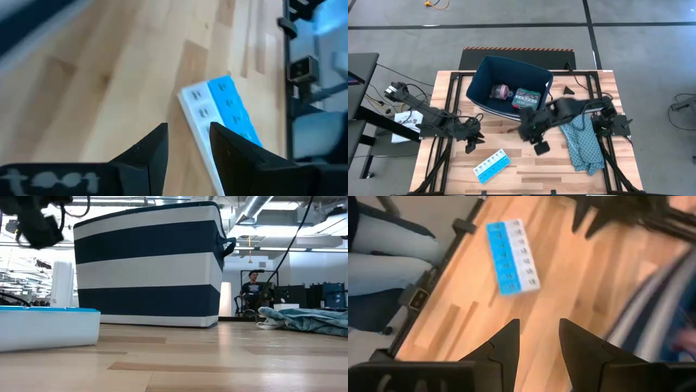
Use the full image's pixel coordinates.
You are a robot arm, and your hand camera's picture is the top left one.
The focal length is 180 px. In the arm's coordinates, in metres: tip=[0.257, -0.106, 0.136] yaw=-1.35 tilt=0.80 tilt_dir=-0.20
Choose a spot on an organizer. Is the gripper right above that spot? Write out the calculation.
Organizer: pixel (220, 108)
Spot straight below the gripper: (142, 149)
Error right in the picture ≈ 0.102 m
Error up in the picture ≈ 0.056 m
Picture right, in the arm's axes = (cos(yaw), sin(yaw)) = (cos(-1.35), sin(-1.35)) = (0.219, -0.976)
Picture up, in the arm's axes = (-sin(yaw), cos(yaw)) = (0.976, 0.219)
Move = error right × picture right + error up × picture up = 0.102 × (0.219, -0.976) + 0.056 × (0.976, 0.219) = (0.077, -0.087) m
New position = tip + move = (0.257, -0.106) + (0.077, -0.087) = (0.334, -0.193) m
Length of the move = √(0.077² + (-0.087)²) = 0.116 m
Lined up (within 0.02 m)? 0.116 ≥ 0.02, so no
